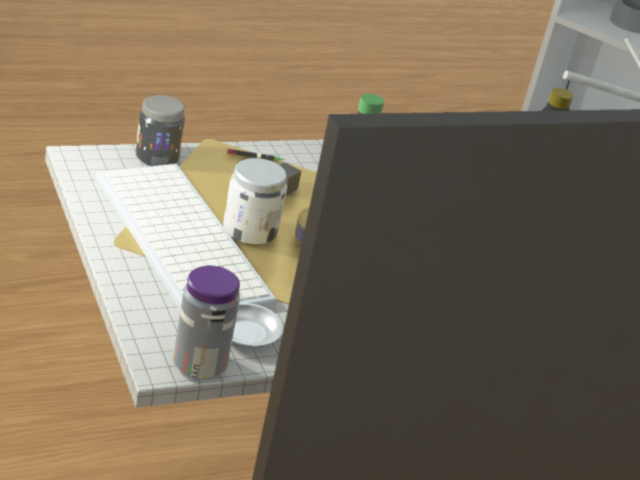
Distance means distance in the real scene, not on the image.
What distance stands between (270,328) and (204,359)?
146mm

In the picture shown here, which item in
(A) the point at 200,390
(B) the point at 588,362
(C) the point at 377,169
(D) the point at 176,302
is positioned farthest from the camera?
(D) the point at 176,302

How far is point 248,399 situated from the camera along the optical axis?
2.756 metres

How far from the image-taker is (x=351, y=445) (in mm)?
1046

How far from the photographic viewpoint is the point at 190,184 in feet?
5.994

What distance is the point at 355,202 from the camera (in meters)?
0.891

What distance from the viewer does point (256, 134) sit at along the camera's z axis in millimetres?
3816

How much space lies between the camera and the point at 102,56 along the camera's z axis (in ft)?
13.369

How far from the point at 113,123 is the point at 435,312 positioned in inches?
111.97

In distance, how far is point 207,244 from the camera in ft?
5.562

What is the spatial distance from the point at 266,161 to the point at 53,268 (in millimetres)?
1434

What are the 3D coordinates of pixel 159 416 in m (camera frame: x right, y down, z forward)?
(-0.353, 0.388, 2.655)

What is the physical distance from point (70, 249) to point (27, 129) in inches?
24.62

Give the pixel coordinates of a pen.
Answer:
(253,154)

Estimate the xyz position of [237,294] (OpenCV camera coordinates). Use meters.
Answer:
(-0.098, 0.065, 1.432)

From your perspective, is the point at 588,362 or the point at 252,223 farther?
the point at 252,223

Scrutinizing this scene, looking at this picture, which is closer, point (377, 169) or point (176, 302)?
point (377, 169)

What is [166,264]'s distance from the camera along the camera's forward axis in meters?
1.637
